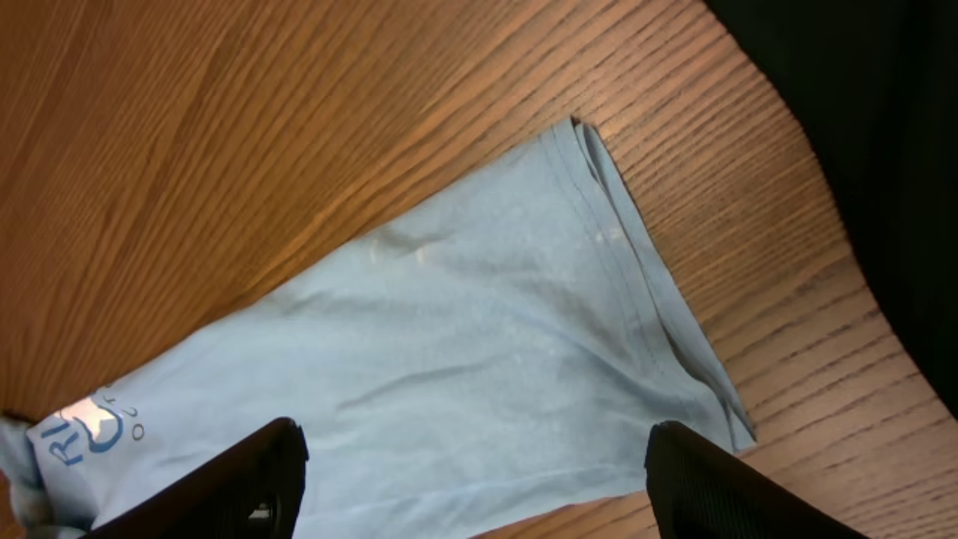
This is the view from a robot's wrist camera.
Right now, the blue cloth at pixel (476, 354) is 17.0 centimeters from the gripper tips.
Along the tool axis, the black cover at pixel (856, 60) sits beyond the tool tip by 12.4 centimeters.
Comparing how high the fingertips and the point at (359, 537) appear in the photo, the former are higher.
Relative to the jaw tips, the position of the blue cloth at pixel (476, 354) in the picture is higher.
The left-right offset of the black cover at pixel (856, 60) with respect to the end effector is 14.1 centimeters to the right.
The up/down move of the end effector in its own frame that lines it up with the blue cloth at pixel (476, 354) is 8.1 centimeters down.
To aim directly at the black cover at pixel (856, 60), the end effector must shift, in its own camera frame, up.
